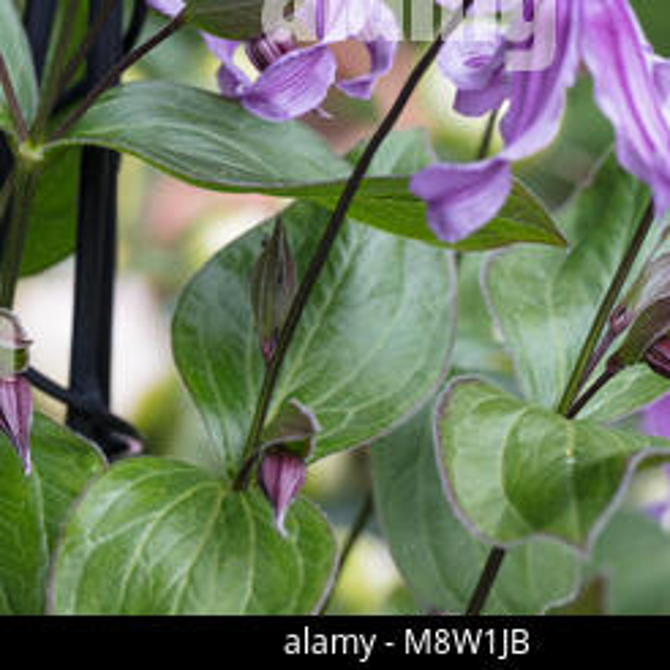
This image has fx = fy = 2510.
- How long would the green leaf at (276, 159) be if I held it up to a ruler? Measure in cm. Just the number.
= 8.6
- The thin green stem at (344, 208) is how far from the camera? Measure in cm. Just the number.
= 40.9
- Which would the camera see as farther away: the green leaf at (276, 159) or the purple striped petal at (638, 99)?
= green leaf
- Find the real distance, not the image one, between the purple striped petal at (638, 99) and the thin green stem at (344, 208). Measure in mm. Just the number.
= 53
